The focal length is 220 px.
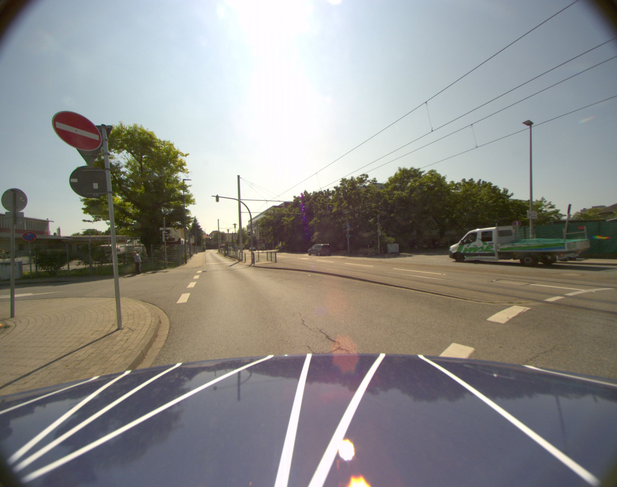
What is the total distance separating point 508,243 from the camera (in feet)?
41.0

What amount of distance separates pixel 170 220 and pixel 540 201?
73128 mm

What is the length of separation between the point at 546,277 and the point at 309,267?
11.3 meters

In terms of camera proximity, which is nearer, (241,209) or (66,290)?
(66,290)

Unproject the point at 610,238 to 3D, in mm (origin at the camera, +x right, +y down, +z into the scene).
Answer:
(17172, -445, 12381)

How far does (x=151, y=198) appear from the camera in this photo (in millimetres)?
20991

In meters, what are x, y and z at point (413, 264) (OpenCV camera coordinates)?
(7.74, 1.37, 16.15)

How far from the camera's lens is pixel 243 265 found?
19.4 meters

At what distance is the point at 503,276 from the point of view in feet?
30.5

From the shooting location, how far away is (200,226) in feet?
256

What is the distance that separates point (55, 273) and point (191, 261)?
506 inches

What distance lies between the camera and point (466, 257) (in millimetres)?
14297

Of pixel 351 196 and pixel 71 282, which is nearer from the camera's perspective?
pixel 71 282

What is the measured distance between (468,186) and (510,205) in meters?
13.4

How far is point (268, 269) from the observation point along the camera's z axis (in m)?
15.6

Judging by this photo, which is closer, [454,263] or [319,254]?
[454,263]

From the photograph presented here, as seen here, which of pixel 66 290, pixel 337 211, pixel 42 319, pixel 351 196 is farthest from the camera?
pixel 337 211

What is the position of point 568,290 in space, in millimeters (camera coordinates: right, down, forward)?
(7686, 1339, 6435)

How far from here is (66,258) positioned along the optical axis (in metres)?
14.5

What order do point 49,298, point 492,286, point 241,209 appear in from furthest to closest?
point 241,209 → point 49,298 → point 492,286

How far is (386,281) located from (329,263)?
841 centimetres

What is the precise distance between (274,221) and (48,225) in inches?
1850

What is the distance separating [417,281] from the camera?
8.68 meters
